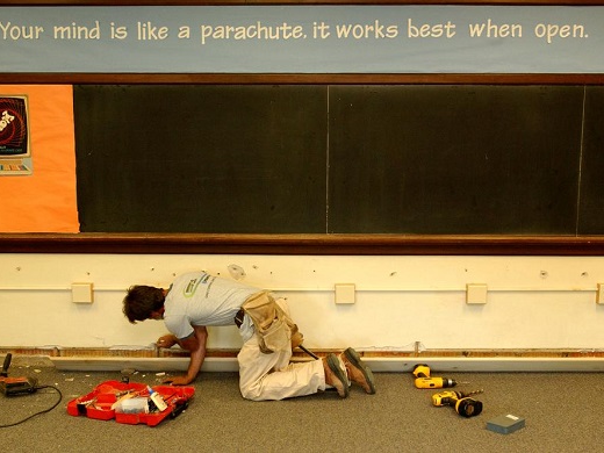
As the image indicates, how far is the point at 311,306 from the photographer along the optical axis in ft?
12.8

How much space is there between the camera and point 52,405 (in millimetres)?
3430

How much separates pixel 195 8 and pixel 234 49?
0.32 meters

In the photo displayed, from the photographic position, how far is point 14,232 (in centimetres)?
393

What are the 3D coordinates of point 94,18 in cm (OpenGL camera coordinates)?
(-123, 124, -372)

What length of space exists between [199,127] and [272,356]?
56.7 inches

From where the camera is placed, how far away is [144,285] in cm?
382

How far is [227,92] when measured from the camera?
3784mm

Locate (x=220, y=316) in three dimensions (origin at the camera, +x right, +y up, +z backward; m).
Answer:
(-0.46, -0.51, -3.54)

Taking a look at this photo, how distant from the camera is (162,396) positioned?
3.36 m

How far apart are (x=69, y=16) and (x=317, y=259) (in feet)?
6.83

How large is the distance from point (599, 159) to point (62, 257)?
133 inches

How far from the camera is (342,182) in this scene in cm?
384

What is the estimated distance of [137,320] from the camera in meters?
3.56

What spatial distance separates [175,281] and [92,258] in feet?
2.12

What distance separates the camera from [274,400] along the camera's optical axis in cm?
353

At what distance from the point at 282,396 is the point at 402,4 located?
2.38m

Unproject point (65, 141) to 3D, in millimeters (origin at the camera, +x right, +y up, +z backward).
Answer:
(-1448, 523, -3841)
